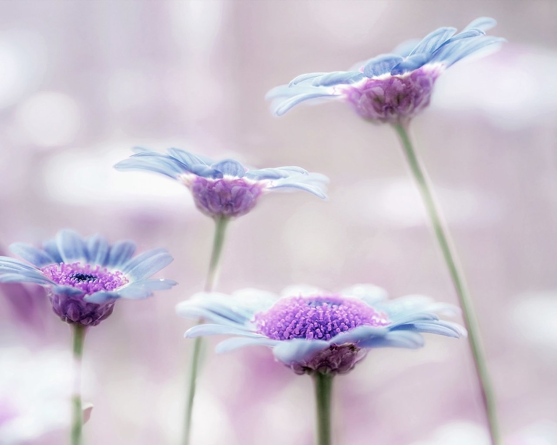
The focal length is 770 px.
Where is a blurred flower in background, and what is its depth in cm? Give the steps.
Location: (223, 180)
Edge pixels: (115, 166), (325, 196)
Apparent size = √((325 - 115)² + (196 - 166)²) = 212 px
Actual size ≈ 3.1 cm
Distance = focal length · actual size / apparent size = 770 · 3.1 / 212 = 11.3 cm
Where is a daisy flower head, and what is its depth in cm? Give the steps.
Location: (319, 324)
Edge pixels: (176, 311), (461, 327)
Apparent size = √((461 - 176)² + (327 - 311)²) = 285 px
Actual size ≈ 3.9 cm
Distance = focal length · actual size / apparent size = 770 · 3.9 / 285 = 10.5 cm
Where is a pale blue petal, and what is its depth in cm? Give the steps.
Location: (219, 331)
Edge pixels: (186, 330), (266, 337)
Apparent size = √((266 - 186)² + (337 - 330)²) = 80 px
Actual size ≈ 1.0 cm
Distance = focal length · actual size / apparent size = 770 · 1.0 / 80 = 9.6 cm
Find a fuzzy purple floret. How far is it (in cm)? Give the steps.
Location: (316, 317)
Edge pixels: (254, 321), (385, 313)
Apparent size = √((385 - 254)² + (321 - 313)²) = 131 px
Actual size ≈ 1.8 cm
Distance = focal length · actual size / apparent size = 770 · 1.8 / 131 = 10.6 cm
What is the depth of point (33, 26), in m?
0.15
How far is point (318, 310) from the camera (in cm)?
10.7
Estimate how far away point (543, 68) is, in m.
0.15
